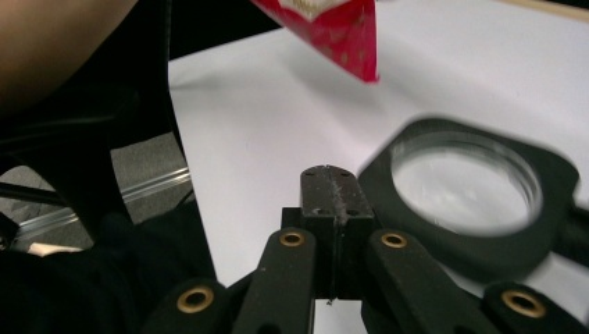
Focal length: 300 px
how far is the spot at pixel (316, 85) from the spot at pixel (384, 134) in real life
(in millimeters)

118 millimeters

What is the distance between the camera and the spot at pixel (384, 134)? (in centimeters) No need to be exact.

28 centimeters

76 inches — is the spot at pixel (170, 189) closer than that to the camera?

yes

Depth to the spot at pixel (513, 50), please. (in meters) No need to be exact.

0.34 meters

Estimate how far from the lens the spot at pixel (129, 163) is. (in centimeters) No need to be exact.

149 centimeters

